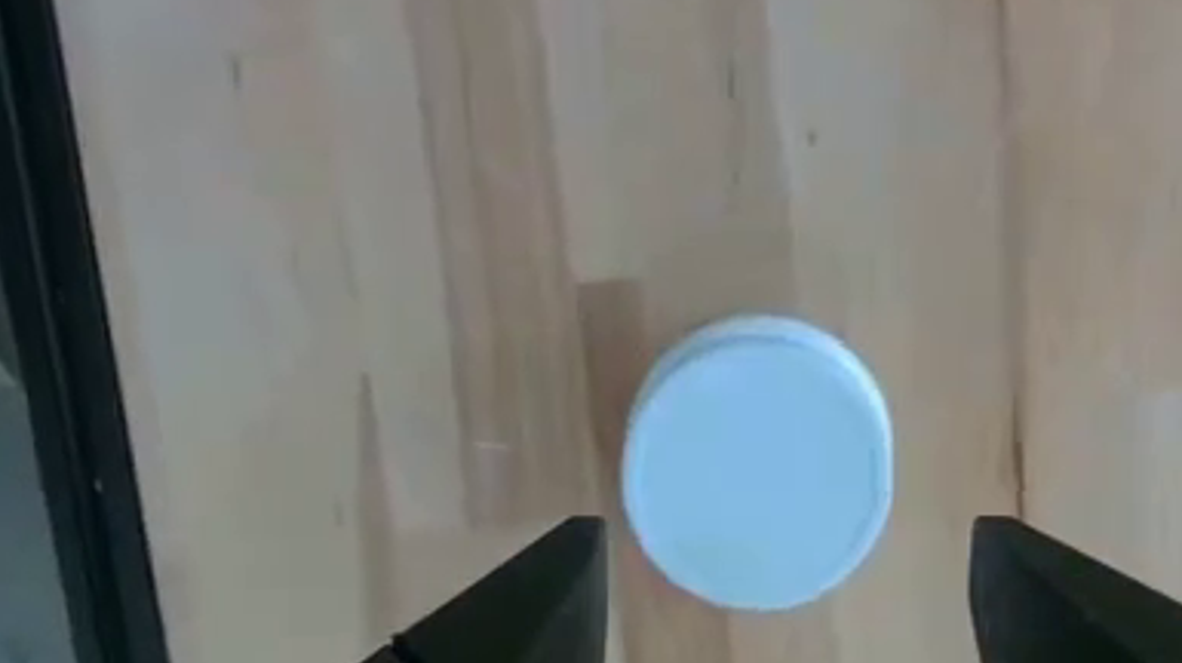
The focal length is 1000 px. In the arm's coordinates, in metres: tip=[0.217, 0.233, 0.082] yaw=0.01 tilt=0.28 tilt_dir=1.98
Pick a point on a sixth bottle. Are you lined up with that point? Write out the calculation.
Sixth bottle: pixel (753, 461)
Where the gripper would land: (816, 532)
Offset right in the image ≈ -0.009 m
Offset up in the image ≈ 0.009 m
Image right, in the arm's axes = (cos(yaw), sin(yaw)) = (cos(0.01), sin(0.01)) = (1.000, 0.010)
Image up, in the arm's axes = (-sin(yaw), cos(yaw)) = (-0.010, 1.000)
Move = offset right * image right + offset up * image up = -0.009 * (1.000, 0.010) + 0.009 * (-0.010, 1.000) = (-0.009, 0.009) m
Goal = tip + move = (0.217, 0.233) + (-0.009, 0.009) = (0.208, 0.242) m
Distance to move = sqrt((-0.009)^2 + 0.009^2) = 0.013 m
Lined up (within 0.02 m)? 0.013 < 0.02, so yes
